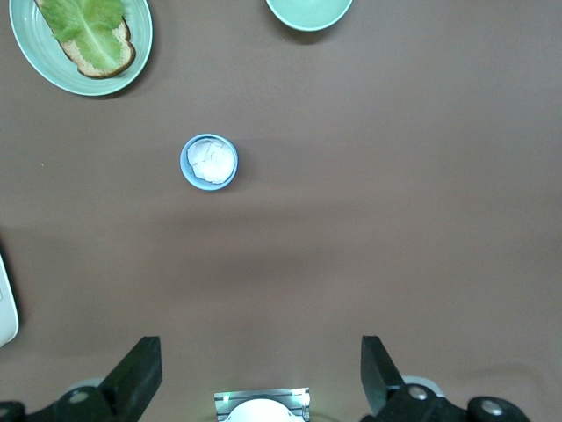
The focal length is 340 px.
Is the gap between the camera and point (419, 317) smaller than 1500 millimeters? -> yes
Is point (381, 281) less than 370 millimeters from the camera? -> no
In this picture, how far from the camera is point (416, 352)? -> 697 millimeters
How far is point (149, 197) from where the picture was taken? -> 588 millimeters
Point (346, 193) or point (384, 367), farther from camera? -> point (346, 193)
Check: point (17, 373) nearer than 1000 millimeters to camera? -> yes
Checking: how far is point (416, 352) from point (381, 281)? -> 182 millimeters
